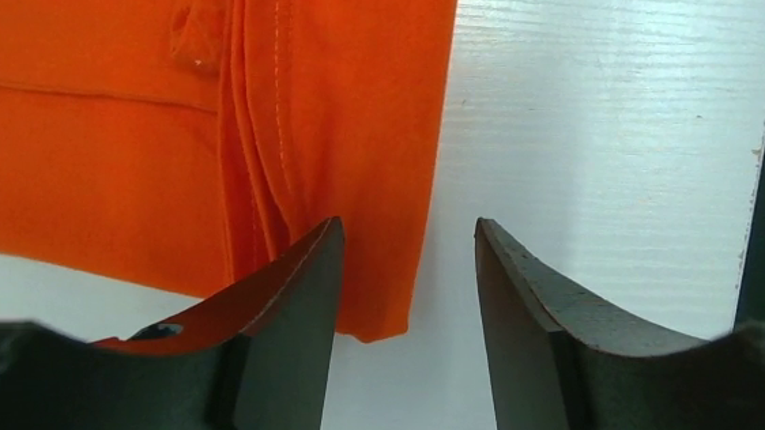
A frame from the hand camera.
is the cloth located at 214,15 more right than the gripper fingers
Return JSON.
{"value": false}

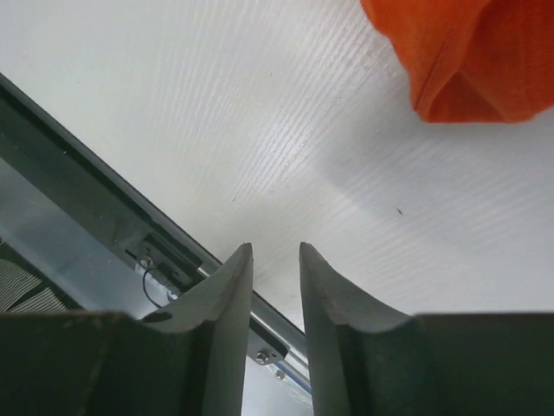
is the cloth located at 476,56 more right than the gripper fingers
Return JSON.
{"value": true}

